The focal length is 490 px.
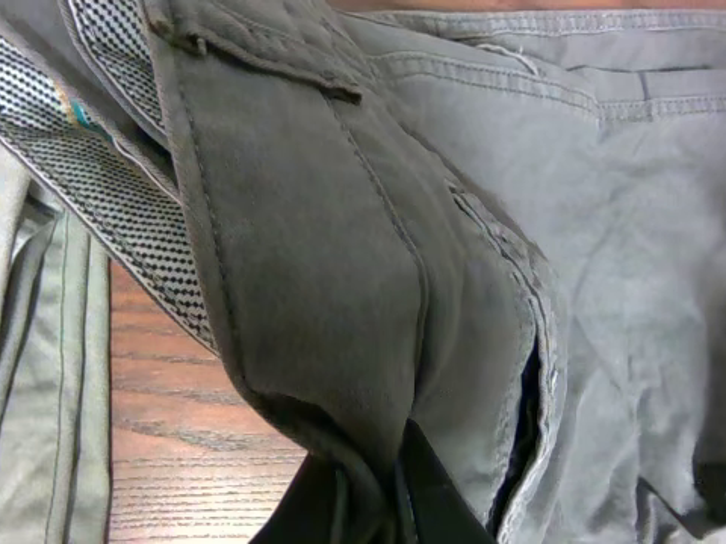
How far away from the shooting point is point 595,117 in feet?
0.830

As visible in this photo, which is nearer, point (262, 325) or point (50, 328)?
point (262, 325)

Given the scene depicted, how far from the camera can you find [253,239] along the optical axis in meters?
0.091

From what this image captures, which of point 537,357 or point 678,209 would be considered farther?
point 678,209

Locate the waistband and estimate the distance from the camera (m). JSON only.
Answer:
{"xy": [496, 76], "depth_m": 0.244}

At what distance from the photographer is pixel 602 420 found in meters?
0.234

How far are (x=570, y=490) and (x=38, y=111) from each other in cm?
25.8

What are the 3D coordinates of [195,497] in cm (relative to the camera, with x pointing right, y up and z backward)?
(-7.3, -9.9, -21.4)

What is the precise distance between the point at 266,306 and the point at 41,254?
0.160 meters

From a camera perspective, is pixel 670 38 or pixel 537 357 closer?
pixel 537 357

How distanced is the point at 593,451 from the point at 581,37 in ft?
0.698

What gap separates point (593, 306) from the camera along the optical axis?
24.5 centimetres

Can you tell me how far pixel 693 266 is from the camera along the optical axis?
0.841 ft

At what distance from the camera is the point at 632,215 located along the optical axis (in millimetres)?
253

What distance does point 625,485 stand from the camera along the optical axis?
0.763 feet

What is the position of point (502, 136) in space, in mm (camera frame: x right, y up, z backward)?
(70, 68, -244)

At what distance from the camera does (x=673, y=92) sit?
0.262m

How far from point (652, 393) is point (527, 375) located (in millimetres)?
81
